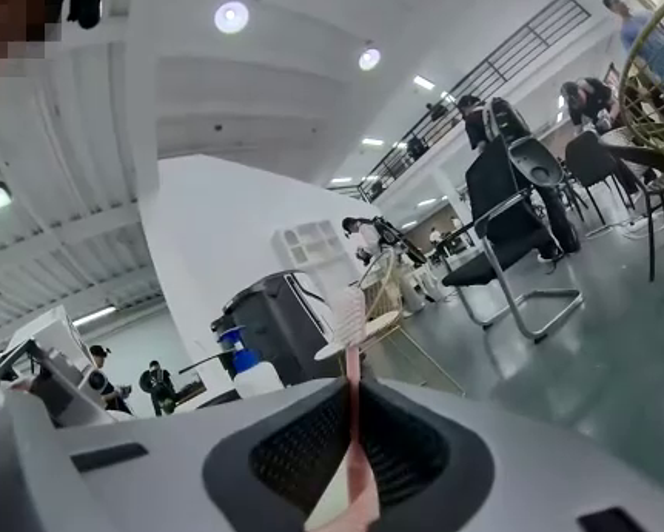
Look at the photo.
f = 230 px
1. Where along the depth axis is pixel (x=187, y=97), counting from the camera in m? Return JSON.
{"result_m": 3.74}
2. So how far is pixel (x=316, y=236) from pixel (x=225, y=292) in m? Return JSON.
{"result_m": 1.58}
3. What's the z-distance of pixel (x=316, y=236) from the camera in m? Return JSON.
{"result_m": 3.44}
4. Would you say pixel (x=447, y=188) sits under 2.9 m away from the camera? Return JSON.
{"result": false}
